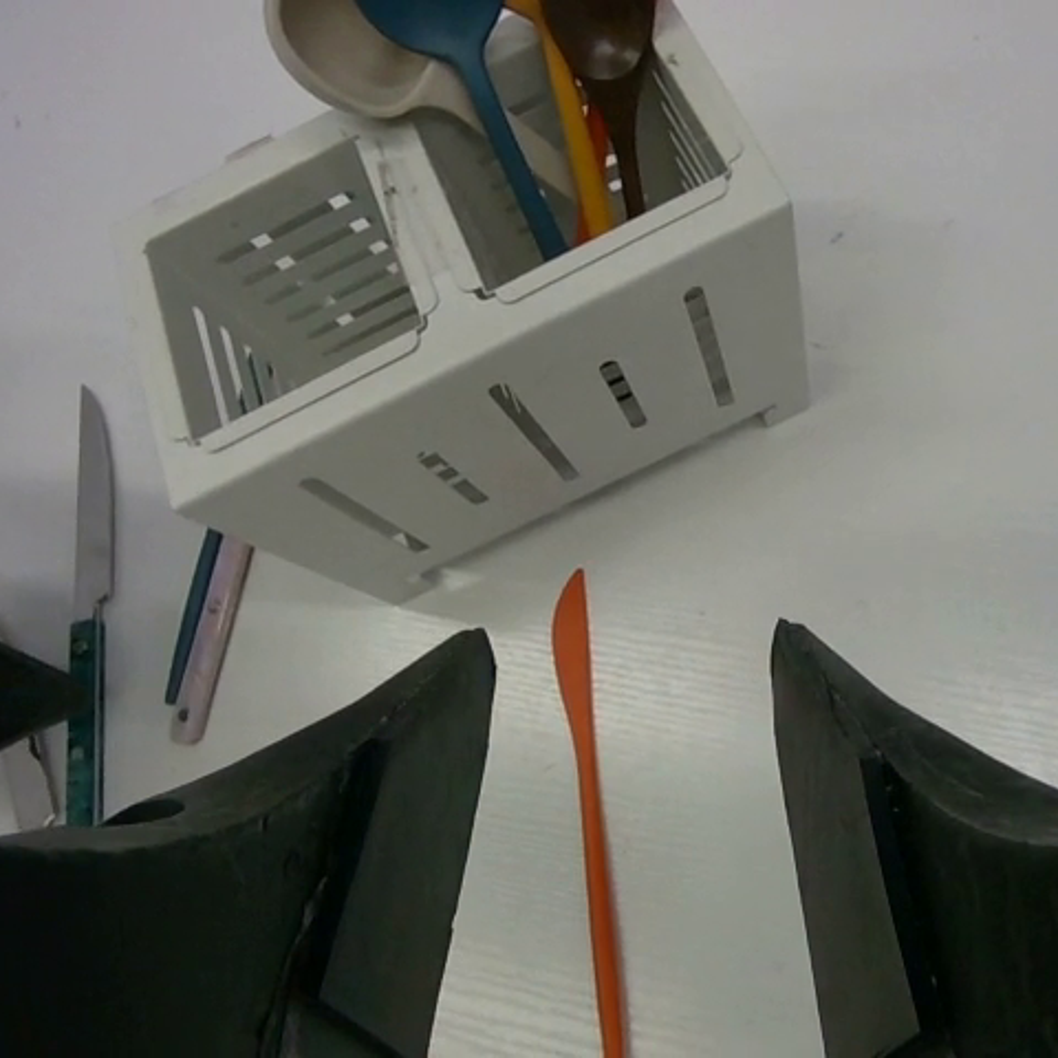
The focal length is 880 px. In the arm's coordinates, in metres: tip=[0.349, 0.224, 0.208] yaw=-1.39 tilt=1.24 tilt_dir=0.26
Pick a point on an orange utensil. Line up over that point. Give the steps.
Orange utensil: at (571, 113)
Spot straight below the gripper: (755, 757)
Offset right in the picture: about -0.031 m
Offset up in the picture: about 0.172 m
Picture right, in the arm's axes = (cos(yaw), sin(yaw)) = (cos(-1.39), sin(-1.39)) = (0.180, -0.984)
Picture up, in the arm's axes = (-sin(yaw), cos(yaw)) = (0.984, 0.180)
Move = offset right * picture right + offset up * picture up = -0.031 * (0.180, -0.984) + 0.172 * (0.984, 0.180) = (0.164, 0.061) m
Goal = tip + move = (0.349, 0.224) + (0.164, 0.061) = (0.513, 0.285) m
Length of the move = sqrt(0.164^2 + 0.061^2) = 0.175 m
Lined up to begin with (within 0.02 m)? 0.175 >= 0.02, so no
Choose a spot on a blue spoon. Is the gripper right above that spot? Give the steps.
Blue spoon: at (486, 102)
Spot straight below the gripper: (755, 757)
Offset right in the picture: about -0.052 m
Offset up in the picture: about 0.169 m
Picture right, in the arm's axes = (cos(yaw), sin(yaw)) = (cos(-1.39), sin(-1.39)) = (0.180, -0.984)
Picture up, in the arm's axes = (-sin(yaw), cos(yaw)) = (0.984, 0.180)
Move = offset right * picture right + offset up * picture up = -0.052 * (0.180, -0.984) + 0.169 * (0.984, 0.180) = (0.157, 0.082) m
Goal = tip + move = (0.349, 0.224) + (0.157, 0.082) = (0.506, 0.306) m
Length of the move = sqrt(0.157^2 + 0.082^2) = 0.177 m
Lined up (within 0.02 m)? 0.177 >= 0.02, so no
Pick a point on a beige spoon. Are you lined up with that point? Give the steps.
Beige spoon: at (338, 54)
Spot straight below the gripper: (755, 757)
Offset right in the picture: about -0.087 m
Offset up in the picture: about 0.174 m
Picture right, in the arm's axes = (cos(yaw), sin(yaw)) = (cos(-1.39), sin(-1.39)) = (0.180, -0.984)
Picture up, in the arm's axes = (-sin(yaw), cos(yaw)) = (0.984, 0.180)
Move = offset right * picture right + offset up * picture up = -0.087 * (0.180, -0.984) + 0.174 * (0.984, 0.180) = (0.156, 0.117) m
Goal = tip + move = (0.349, 0.224) + (0.156, 0.117) = (0.505, 0.341) m
Length of the move = sqrt(0.156^2 + 0.117^2) = 0.195 m
Lined up (within 0.02 m)? 0.195 >= 0.02, so no
